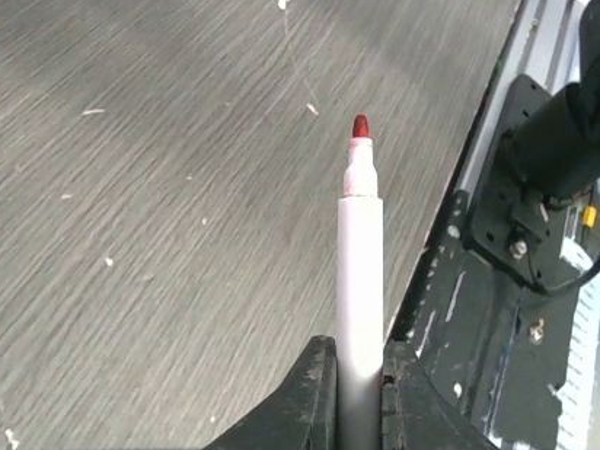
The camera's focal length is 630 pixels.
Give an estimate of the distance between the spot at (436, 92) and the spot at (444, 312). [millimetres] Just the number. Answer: 176
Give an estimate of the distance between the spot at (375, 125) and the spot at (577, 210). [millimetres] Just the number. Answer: 167
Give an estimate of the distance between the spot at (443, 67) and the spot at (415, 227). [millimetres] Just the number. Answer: 158
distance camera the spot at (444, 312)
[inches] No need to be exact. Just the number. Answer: 13
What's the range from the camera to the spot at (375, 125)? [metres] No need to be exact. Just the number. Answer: 0.39
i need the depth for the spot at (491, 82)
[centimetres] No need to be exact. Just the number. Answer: 49
